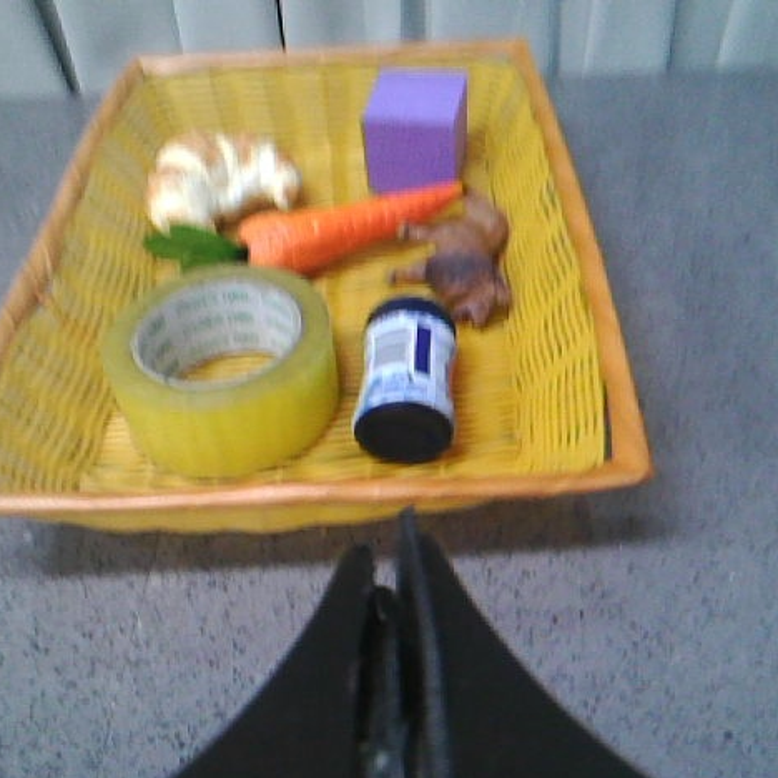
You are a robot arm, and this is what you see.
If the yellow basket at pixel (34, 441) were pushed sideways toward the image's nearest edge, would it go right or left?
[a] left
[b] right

a

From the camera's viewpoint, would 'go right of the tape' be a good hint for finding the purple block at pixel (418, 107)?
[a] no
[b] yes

b

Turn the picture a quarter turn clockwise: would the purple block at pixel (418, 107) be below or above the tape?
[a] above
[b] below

b

